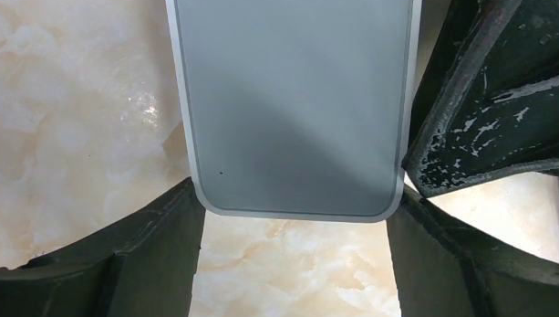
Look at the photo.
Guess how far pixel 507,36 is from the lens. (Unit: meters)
0.085 m
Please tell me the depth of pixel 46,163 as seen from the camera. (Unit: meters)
0.150 m
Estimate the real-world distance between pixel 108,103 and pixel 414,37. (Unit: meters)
0.106 m
